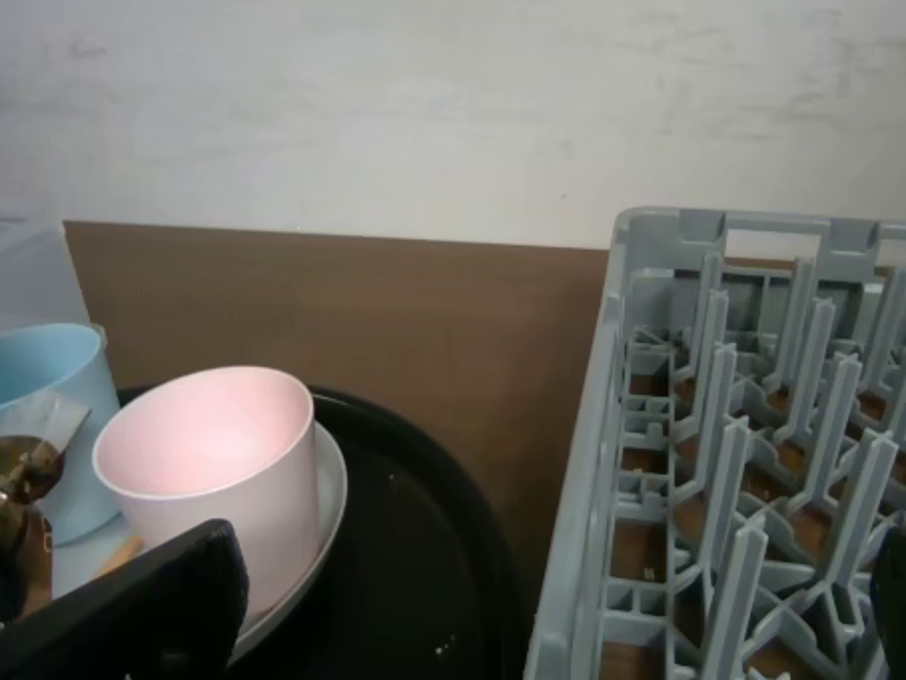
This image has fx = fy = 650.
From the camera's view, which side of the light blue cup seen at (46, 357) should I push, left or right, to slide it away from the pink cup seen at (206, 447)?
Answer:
right
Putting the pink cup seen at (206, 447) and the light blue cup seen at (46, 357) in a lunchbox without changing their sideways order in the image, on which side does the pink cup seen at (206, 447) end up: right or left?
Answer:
right
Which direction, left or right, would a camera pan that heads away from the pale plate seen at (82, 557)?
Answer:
right
